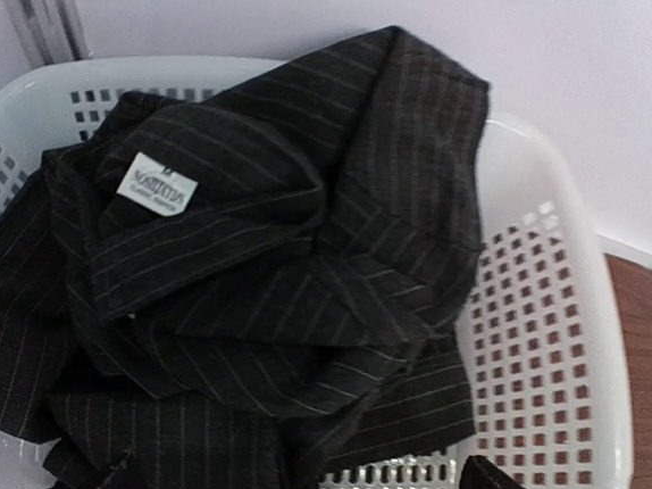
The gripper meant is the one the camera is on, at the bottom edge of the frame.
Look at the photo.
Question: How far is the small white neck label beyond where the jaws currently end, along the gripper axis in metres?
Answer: 0.105

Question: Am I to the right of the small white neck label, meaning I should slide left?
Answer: Yep.

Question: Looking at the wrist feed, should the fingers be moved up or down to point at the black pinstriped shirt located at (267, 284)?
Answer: up

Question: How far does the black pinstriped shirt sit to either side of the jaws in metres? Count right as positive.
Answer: -0.015

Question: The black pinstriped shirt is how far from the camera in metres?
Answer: 0.158

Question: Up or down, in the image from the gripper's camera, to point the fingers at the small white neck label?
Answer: up

